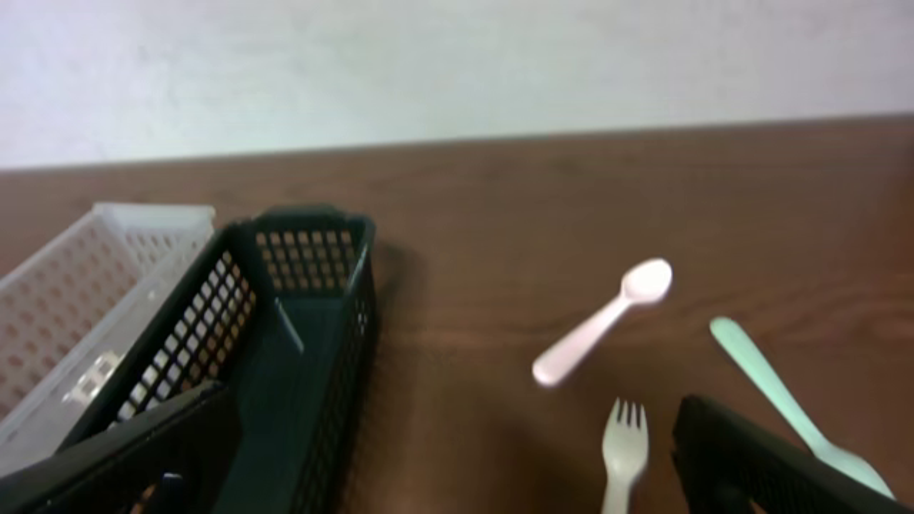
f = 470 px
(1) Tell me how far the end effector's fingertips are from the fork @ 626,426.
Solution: 24.6 centimetres
